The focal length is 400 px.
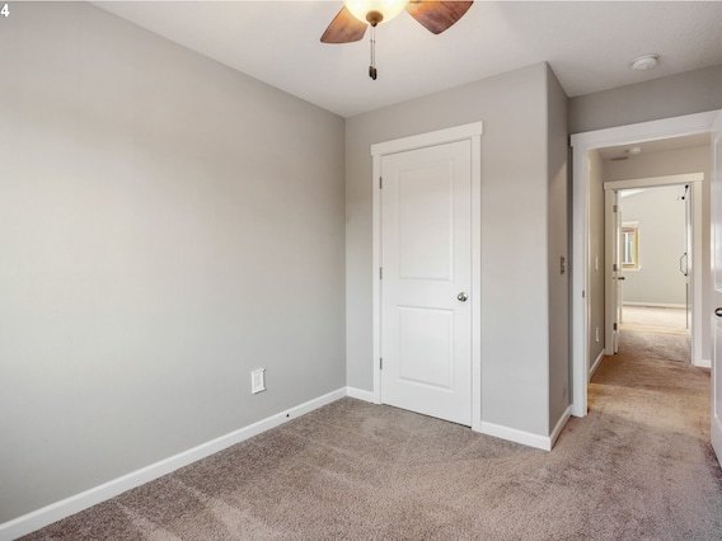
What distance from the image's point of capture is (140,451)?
6.97 feet

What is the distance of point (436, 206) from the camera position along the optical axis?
297 cm

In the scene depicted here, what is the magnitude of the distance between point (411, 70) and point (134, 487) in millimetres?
2915

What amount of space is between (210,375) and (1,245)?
4.05ft

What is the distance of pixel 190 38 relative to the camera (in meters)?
2.23

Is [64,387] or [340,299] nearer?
[64,387]

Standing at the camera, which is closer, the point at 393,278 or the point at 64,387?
the point at 64,387

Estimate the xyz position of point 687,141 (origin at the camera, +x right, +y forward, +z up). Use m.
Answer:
(3.33, 4.10, 1.32)

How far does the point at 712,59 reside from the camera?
246 cm

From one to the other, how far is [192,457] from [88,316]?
3.39 feet

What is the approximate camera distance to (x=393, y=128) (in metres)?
3.18

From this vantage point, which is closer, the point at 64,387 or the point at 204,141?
the point at 64,387

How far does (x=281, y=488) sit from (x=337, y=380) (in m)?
1.37

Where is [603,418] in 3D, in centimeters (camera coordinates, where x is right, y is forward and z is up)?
(181, 299, -110)

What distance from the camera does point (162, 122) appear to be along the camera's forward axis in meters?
2.20

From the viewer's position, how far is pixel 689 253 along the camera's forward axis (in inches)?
188

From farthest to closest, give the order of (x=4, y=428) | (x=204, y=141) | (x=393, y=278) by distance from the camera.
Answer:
(x=393, y=278) → (x=204, y=141) → (x=4, y=428)

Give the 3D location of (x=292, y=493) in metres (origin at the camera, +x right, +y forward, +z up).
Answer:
(-0.35, 2.04, -1.14)

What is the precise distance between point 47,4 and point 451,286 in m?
2.69

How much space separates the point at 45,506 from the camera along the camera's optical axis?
1.79m

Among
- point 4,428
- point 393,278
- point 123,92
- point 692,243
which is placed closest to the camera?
point 4,428

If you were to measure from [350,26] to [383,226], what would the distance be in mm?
1702

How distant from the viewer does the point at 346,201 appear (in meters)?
3.48
